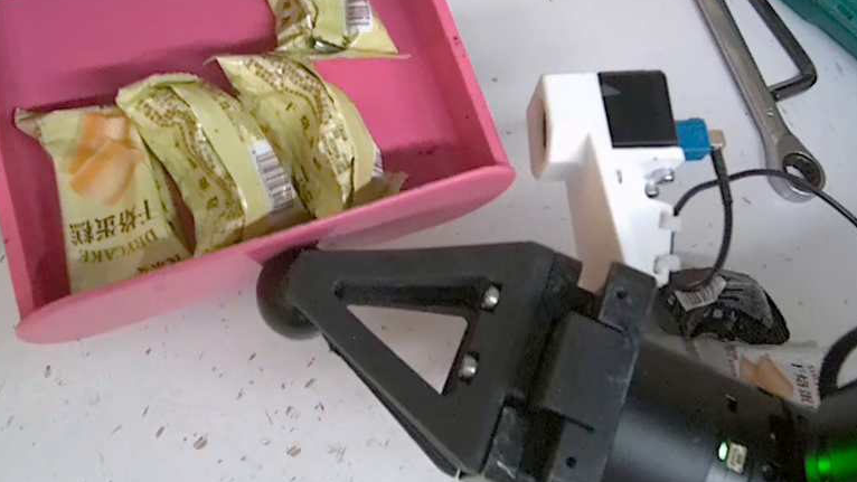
Operator: To spot the frontmost yellow-green packet @ column 198, row 130 near the beginning of an edge-to-edge sweep of the photo, should the sweep begin at the right or left edge?
Robot: left
Operator: With x increasing rightward, is the step dx from the frontmost yellow-green packet @ column 198, row 130 to the image centre positive?
Robot: yes
